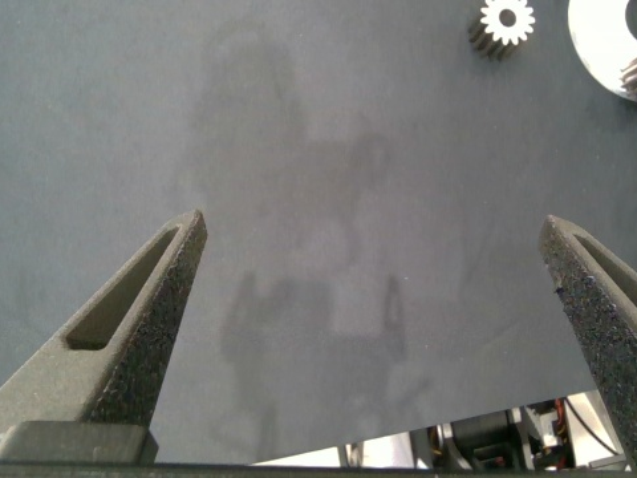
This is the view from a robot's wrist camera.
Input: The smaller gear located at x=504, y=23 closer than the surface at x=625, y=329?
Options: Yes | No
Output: No
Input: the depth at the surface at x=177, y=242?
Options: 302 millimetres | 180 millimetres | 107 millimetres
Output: 107 millimetres
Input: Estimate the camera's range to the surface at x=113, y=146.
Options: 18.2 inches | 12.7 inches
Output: 12.7 inches
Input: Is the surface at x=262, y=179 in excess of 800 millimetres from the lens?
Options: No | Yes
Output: No
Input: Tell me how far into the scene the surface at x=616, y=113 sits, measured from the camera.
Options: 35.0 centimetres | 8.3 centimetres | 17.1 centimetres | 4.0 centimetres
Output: 35.0 centimetres
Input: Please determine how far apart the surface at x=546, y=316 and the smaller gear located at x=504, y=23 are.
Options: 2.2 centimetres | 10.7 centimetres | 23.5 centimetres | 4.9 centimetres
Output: 23.5 centimetres
